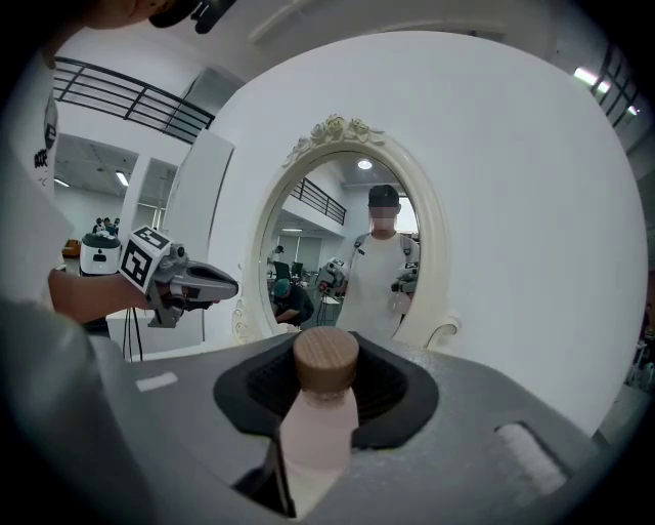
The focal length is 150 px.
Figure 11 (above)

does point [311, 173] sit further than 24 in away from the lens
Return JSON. {"estimate": false}
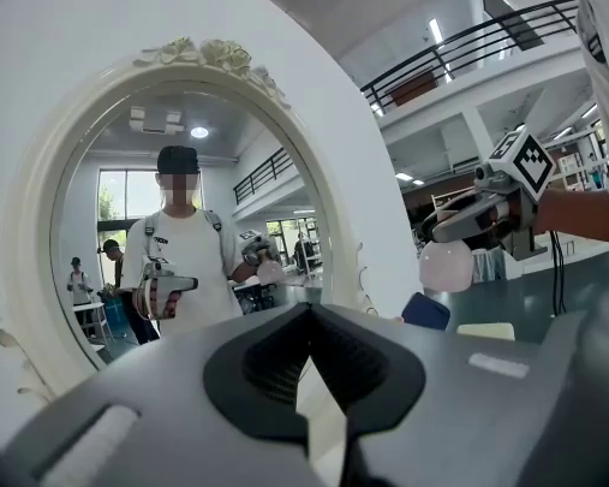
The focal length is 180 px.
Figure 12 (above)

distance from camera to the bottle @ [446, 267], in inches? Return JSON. {"estimate_in": 7.5}
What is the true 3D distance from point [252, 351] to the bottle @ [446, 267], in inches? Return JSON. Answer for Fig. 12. {"estimate_in": 9.1}
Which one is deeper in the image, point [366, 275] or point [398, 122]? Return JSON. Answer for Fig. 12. {"estimate": "point [398, 122]"}
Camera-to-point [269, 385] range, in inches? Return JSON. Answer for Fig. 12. {"estimate_in": 3.0}
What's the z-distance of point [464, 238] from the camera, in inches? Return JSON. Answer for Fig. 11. {"estimate_in": 7.8}
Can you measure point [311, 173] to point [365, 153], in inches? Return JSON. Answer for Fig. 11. {"estimate_in": 6.7}
